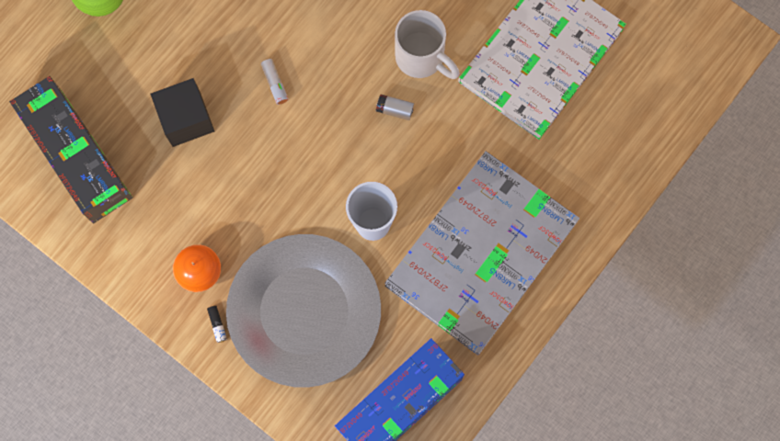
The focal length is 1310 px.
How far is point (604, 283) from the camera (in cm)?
261.5
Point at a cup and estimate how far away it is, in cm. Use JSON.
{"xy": [372, 209], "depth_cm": 184.6}
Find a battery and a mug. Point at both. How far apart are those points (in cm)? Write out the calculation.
Battery: at (216, 323), depth ≈ 180.3 cm
Mug: at (422, 46), depth ≈ 189.7 cm
Difference in the image plane ≈ 48.7 cm
Depth difference = 189.7 − 180.3 = 9.4 cm
Total distance = √(difference in the image plane² + depth difference²) = √(48.7² + 9.4²) = 49.6 cm
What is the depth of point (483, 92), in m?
1.863
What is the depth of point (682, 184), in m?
2.657
